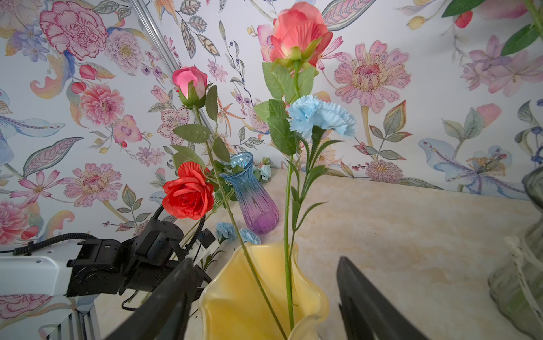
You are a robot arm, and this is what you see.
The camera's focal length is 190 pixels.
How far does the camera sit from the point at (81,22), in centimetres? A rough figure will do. approx. 61 centimetres
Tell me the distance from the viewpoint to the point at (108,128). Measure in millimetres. approx. 680 millimetres
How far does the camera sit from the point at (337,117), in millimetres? approx. 170 millimetres
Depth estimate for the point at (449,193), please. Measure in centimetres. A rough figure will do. approx. 45 centimetres
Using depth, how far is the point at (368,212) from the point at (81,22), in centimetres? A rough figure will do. approx. 103 centimetres
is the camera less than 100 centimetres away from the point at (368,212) yes
